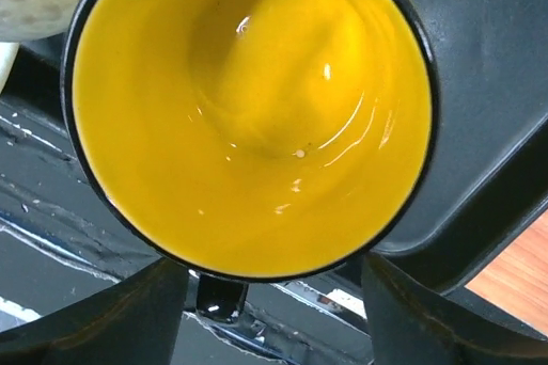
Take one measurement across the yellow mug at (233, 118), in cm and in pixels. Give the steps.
Real span ≈ 8.8 cm
Opposite edges: (65, 118), (435, 118)
Span in the image = 435 - 65 = 370 px
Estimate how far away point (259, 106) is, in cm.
16.9
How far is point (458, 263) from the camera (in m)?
0.191
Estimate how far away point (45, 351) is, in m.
0.063
